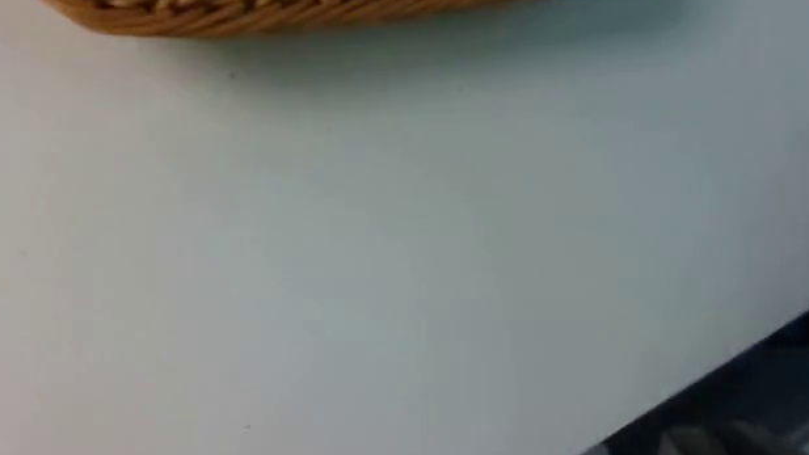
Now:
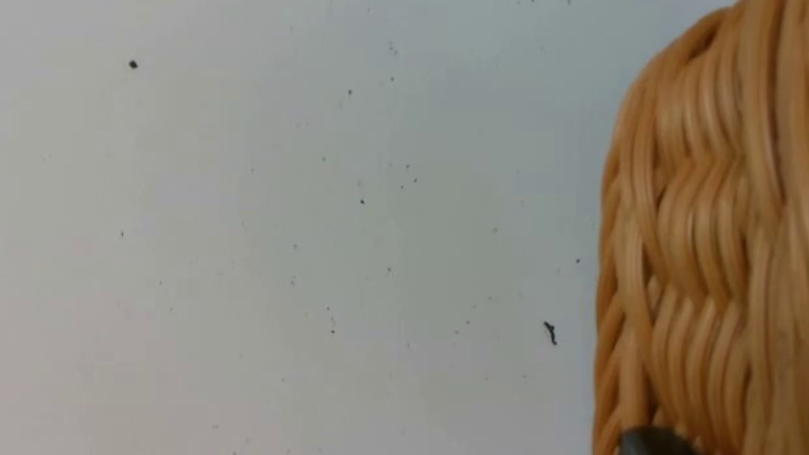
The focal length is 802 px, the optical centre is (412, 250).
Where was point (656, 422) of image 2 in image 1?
on the gripper
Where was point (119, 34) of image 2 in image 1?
out of view
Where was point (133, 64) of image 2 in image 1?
out of view
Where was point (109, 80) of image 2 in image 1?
out of view
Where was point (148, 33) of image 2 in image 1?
out of view
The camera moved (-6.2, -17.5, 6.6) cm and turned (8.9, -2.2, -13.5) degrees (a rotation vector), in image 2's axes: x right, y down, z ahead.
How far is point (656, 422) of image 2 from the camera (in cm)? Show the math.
Match in image 1: it moves with the camera, so can't triangulate
Depth by eye ~ 11.0 cm
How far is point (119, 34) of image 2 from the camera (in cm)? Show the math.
Match in image 1: out of view, so can't triangulate
Depth by eye ~ 25.4 cm
